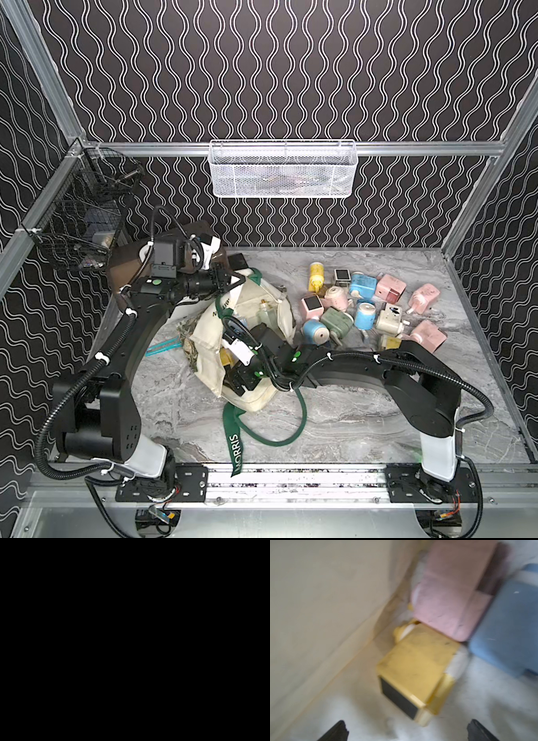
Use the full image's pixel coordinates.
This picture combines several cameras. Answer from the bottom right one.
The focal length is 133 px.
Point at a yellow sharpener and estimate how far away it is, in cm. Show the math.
Position in the image: (413, 668)
Edge pixels: (395, 705), (440, 632)
Size in the image = √((440 - 395)² + (705 - 632)²) = 86 px
True size ≈ 9.0 cm
Depth = focal length × true size / size in the image = 133 × 9.0 / 86 = 13.9 cm
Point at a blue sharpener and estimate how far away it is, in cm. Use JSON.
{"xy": [535, 635], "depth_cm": 10.9}
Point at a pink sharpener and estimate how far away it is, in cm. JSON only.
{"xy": [448, 596], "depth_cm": 13.5}
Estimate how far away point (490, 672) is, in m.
0.15
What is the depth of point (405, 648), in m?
0.14
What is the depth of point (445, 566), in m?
0.13
